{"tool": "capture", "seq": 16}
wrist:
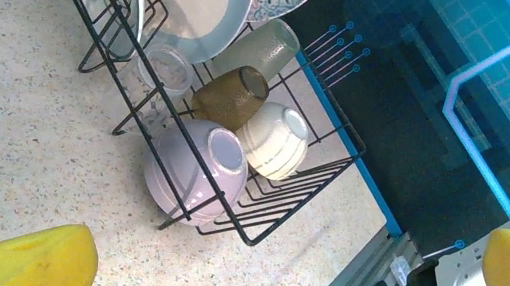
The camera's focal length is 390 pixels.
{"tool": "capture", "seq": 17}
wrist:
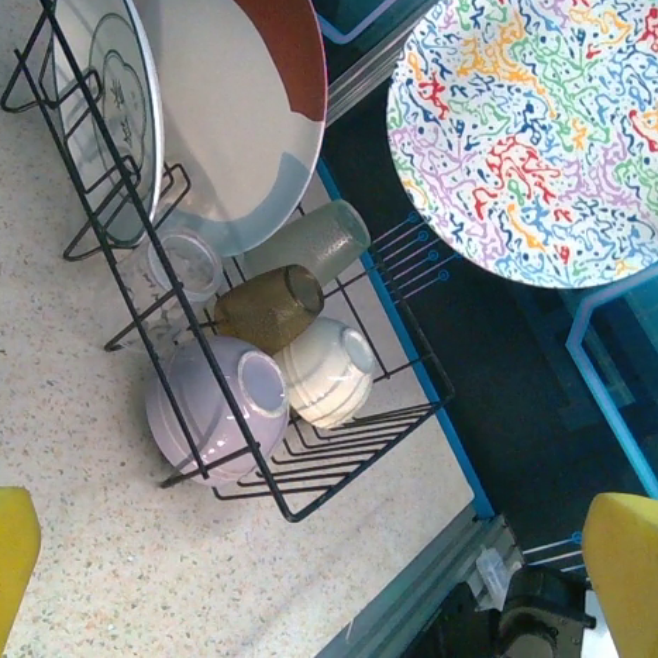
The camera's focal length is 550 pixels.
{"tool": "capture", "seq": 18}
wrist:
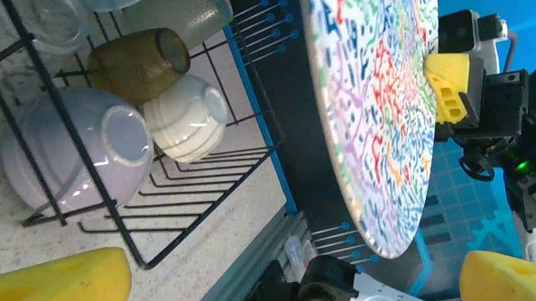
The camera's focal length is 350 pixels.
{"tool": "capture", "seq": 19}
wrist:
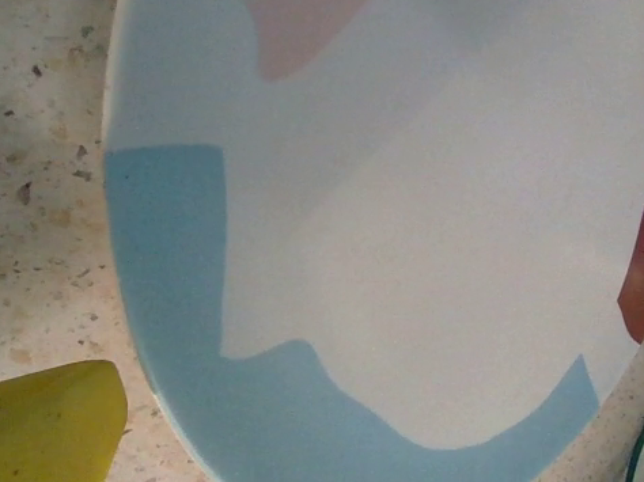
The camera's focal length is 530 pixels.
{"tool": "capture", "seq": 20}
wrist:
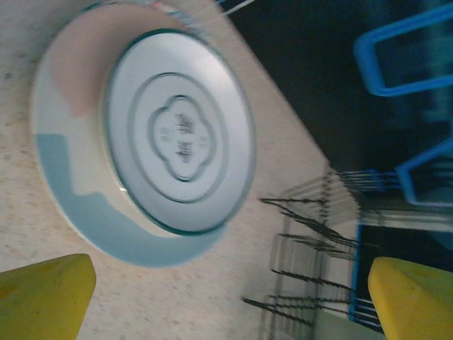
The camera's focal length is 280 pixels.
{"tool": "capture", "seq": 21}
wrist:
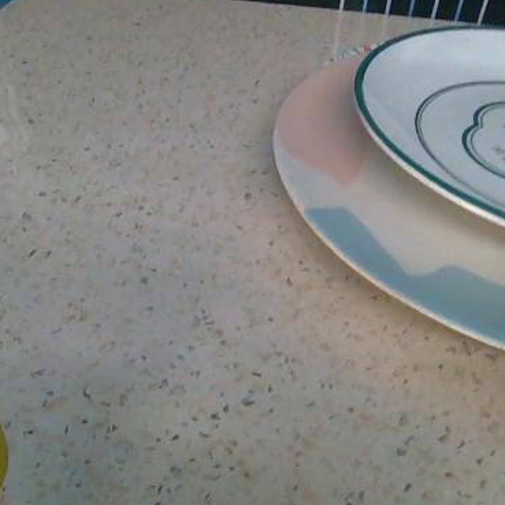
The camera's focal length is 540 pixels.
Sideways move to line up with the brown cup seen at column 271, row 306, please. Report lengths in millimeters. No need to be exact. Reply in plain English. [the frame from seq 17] It's 32 mm to the left.
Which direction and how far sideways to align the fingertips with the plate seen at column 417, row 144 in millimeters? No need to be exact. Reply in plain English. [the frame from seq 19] Best guess: 8 mm to the right.
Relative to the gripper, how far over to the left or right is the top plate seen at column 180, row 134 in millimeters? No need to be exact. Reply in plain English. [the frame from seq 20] For the top plate seen at column 180, row 134: 51 mm to the left.
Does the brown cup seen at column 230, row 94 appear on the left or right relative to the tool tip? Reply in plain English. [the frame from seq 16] The brown cup seen at column 230, row 94? left.
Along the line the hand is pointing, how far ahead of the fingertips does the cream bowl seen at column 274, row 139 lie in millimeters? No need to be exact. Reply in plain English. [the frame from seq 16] 366 mm in the pointing direction.
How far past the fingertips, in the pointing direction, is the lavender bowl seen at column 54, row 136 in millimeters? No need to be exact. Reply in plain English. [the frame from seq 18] Estimated 151 mm.
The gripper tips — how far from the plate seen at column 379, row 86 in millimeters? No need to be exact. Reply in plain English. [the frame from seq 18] approx 100 mm
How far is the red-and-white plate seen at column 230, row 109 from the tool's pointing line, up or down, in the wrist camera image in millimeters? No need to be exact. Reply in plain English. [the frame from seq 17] Estimate: 25 mm up.
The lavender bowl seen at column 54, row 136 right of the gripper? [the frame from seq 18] Nope.
